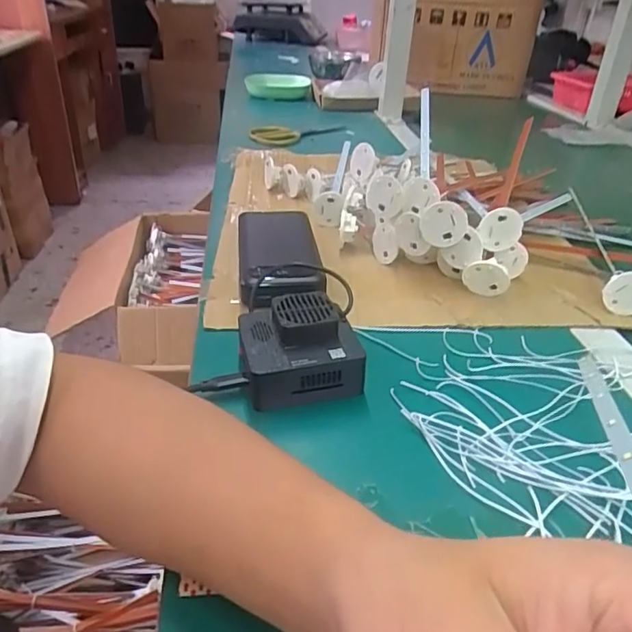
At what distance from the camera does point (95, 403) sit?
26.5cm

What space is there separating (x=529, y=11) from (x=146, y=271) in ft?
4.040

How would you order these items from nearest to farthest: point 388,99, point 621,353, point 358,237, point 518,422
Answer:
point 518,422 < point 621,353 < point 358,237 < point 388,99

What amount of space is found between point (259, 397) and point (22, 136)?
8.127ft

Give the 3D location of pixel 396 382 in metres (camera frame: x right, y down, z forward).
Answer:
(0.055, 0.046, 0.371)

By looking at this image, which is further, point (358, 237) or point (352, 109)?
point (352, 109)

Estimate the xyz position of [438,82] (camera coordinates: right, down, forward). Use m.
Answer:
(0.307, -0.588, 1.367)

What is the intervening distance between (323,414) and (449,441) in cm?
8.1

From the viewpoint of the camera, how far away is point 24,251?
215.4cm

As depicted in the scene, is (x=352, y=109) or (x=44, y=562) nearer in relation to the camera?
(x=44, y=562)

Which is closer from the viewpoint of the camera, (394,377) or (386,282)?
(394,377)

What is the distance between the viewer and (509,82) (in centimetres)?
154.7

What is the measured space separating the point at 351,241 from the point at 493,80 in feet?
4.023

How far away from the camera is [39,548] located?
0.927 meters

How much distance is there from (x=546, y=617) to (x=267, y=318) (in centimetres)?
27.6

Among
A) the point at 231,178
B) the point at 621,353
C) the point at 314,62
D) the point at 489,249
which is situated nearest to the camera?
the point at 621,353

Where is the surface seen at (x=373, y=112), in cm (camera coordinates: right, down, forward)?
(12.3, -43.7, 116.6)

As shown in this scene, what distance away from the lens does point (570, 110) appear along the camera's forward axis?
1361mm

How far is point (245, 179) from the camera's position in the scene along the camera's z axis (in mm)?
745

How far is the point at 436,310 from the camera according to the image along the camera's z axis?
458 mm

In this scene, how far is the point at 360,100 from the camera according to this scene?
3.824 feet

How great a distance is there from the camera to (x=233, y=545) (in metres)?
0.199

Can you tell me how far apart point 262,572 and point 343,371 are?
0.579 feet
